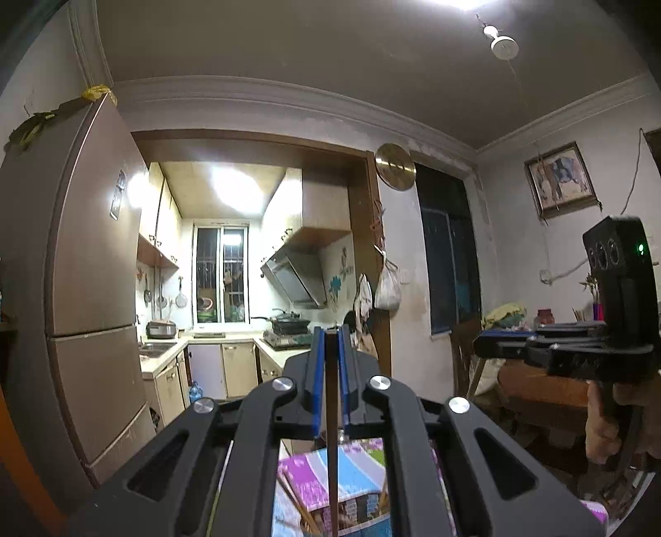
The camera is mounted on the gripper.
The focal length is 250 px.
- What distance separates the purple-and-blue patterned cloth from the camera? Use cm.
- About 51.1 cm.
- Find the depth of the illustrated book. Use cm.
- Illustrated book not visible.
